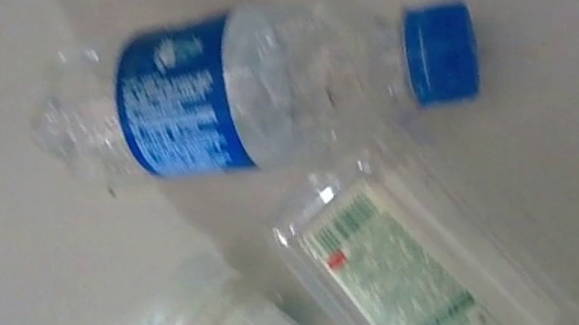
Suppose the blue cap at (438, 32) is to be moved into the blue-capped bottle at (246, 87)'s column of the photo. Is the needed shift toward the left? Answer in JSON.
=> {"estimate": "yes"}
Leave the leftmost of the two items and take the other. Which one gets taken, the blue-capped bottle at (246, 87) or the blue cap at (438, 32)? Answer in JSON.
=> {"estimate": "the blue cap"}
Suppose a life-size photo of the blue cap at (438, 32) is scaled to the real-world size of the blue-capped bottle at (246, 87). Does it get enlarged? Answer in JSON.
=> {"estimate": "yes"}
